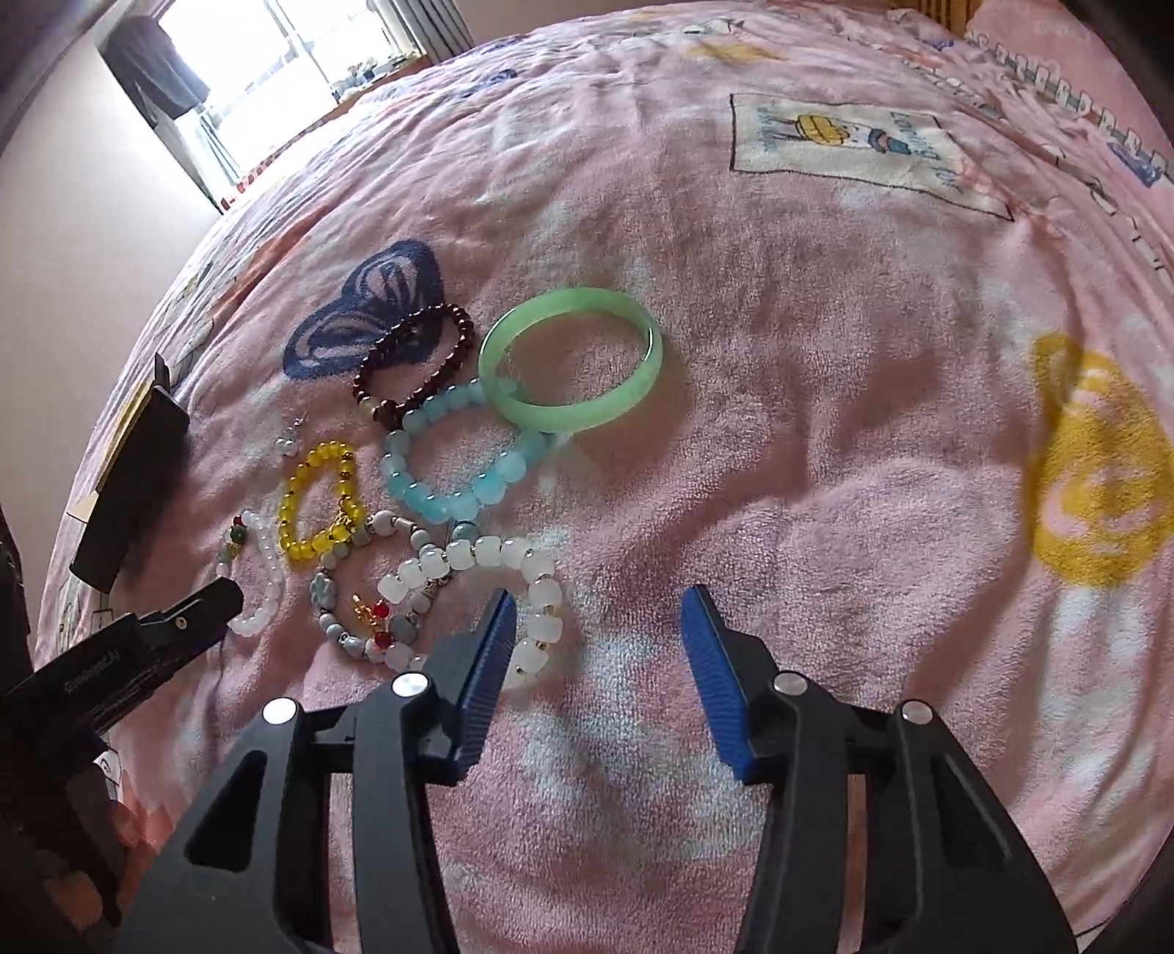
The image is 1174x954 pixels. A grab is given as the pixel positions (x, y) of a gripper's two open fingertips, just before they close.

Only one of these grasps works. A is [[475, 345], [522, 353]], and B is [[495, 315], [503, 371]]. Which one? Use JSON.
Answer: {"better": "A", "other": "slips"}

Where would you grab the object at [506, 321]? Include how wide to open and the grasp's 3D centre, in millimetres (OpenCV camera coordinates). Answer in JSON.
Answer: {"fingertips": [[473, 342], [525, 343]], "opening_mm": 27, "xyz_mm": [-40, -60, 183]}

